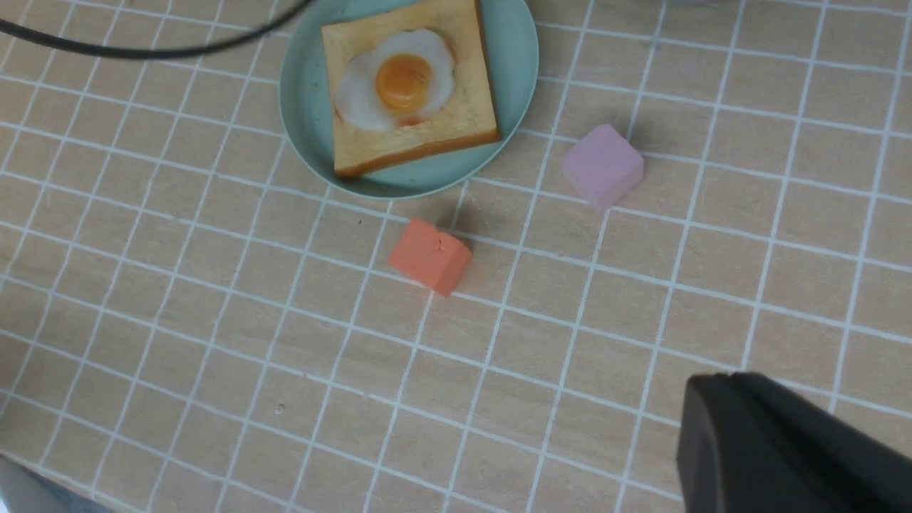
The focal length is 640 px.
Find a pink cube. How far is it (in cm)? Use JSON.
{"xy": [603, 162], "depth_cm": 38.4}
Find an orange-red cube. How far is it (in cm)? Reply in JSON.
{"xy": [432, 257], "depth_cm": 39.5}
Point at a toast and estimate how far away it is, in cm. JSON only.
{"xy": [460, 127], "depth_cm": 42.8}
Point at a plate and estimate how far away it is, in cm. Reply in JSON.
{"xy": [416, 179], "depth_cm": 44.5}
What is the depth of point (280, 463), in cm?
42.3
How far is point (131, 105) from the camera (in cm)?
52.1
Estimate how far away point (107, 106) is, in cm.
52.6
